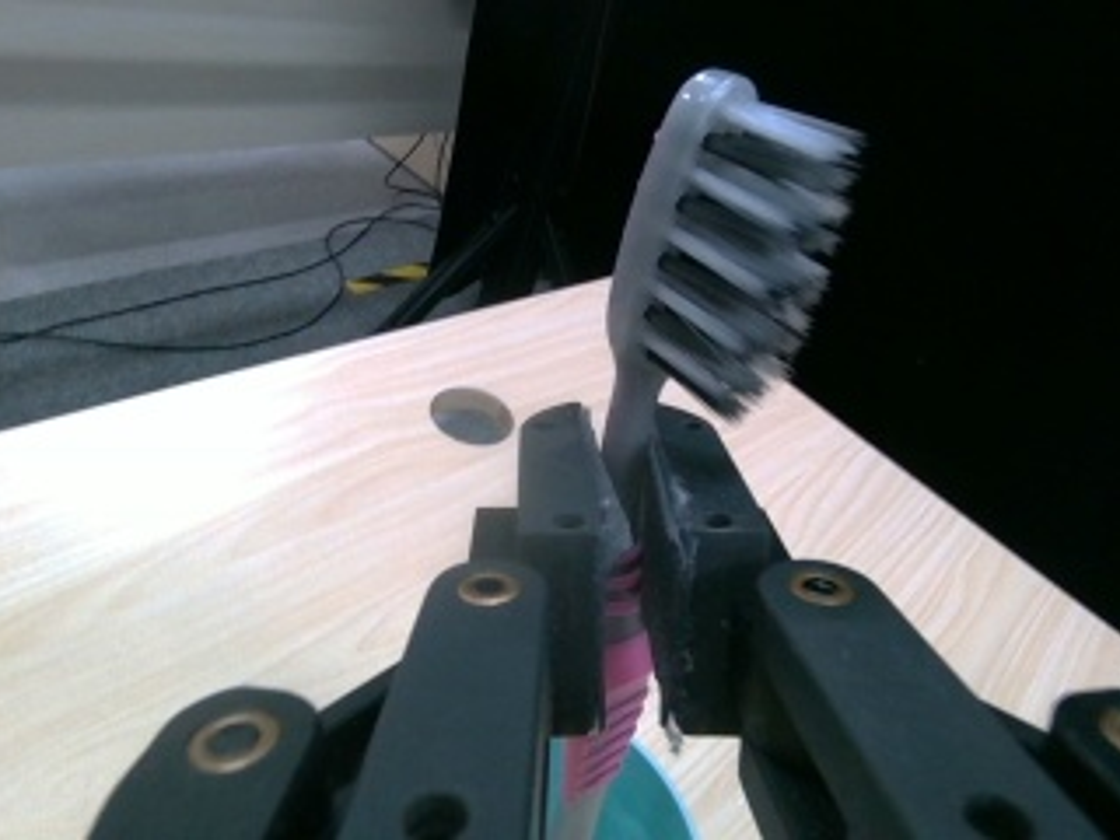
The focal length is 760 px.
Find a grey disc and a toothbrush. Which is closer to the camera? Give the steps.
Grey disc: at (474, 414), depth ≈ 44.7 cm
Toothbrush: at (691, 264), depth ≈ 8.4 cm
Comparison: 8.4 < 44.7
Closer to the camera: toothbrush
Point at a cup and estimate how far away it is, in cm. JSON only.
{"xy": [673, 799], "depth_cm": 19.6}
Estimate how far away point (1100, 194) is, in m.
0.815
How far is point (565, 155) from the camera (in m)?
1.403
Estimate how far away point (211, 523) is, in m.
0.339
